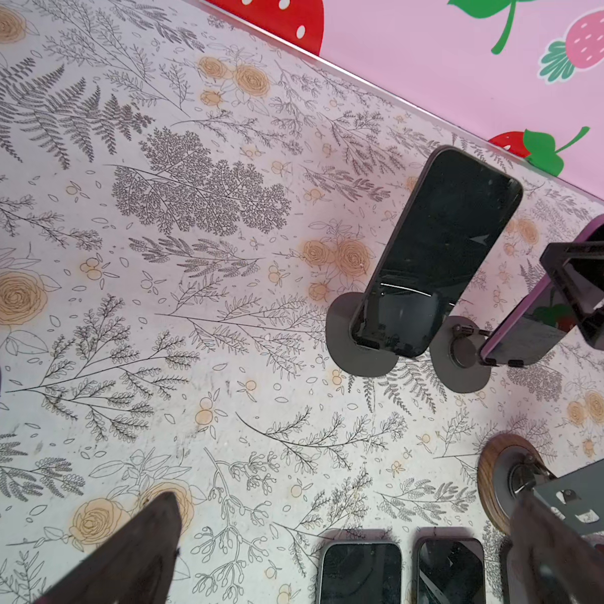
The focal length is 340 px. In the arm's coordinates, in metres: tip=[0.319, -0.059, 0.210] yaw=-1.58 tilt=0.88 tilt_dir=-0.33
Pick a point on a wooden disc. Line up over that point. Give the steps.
Wooden disc: at (508, 439)
Spot straight below the gripper: (253, 474)
Gap right in the picture ≈ 0.267 m
Gap up in the picture ≈ 0.026 m
Picture right, in the arm's axes = (cos(yaw), sin(yaw)) = (cos(-1.58), sin(-1.58)) = (-0.009, -1.000)
Picture up, in the arm's axes = (-sin(yaw), cos(yaw)) = (1.000, -0.009)
Move = gap right · picture right + gap up · picture up = 0.267 · (-0.009, -1.000) + 0.026 · (1.000, -0.009) = (0.024, -0.267) m
Goal = tip + move = (0.319, -0.059) + (0.024, -0.267) = (0.343, -0.326) m
Length of the move = √(0.024² + (-0.267)²) = 0.268 m
Already lined up (within 0.02 m)? 0.268 ≥ 0.02, so no
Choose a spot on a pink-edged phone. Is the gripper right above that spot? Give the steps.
Pink-edged phone: at (541, 319)
Spot straight below the gripper: (253, 474)
Gap right in the picture ≈ 0.217 m
Gap up in the picture ≈ 0.113 m
Picture right, in the arm's axes = (cos(yaw), sin(yaw)) = (cos(-1.58), sin(-1.58)) = (-0.009, -1.000)
Picture up, in the arm's axes = (-sin(yaw), cos(yaw)) = (1.000, -0.009)
Move = gap right · picture right + gap up · picture up = 0.217 · (-0.009, -1.000) + 0.113 · (1.000, -0.009) = (0.111, -0.218) m
Goal = tip + move = (0.319, -0.059) + (0.111, -0.218) = (0.430, -0.277) m
Length of the move = √(0.111² + (-0.218)²) = 0.245 m
Lined up (within 0.02 m)? 0.245 ≥ 0.02, so no
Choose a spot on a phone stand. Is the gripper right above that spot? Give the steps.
Phone stand: at (363, 361)
Spot straight below the gripper: (253, 474)
Gap right in the picture ≈ 0.097 m
Gap up in the picture ≈ 0.094 m
Picture right, in the arm's axes = (cos(yaw), sin(yaw)) = (cos(-1.58), sin(-1.58)) = (-0.009, -1.000)
Picture up, in the arm's axes = (-sin(yaw), cos(yaw)) = (1.000, -0.009)
Move = gap right · picture right + gap up · picture up = 0.097 · (-0.009, -1.000) + 0.094 · (1.000, -0.009) = (0.093, -0.098) m
Goal = tip + move = (0.319, -0.059) + (0.093, -0.098) = (0.412, -0.157) m
Length of the move = √(0.093² + (-0.098)²) = 0.135 m
Lined up (within 0.02 m)? 0.135 ≥ 0.02, so no
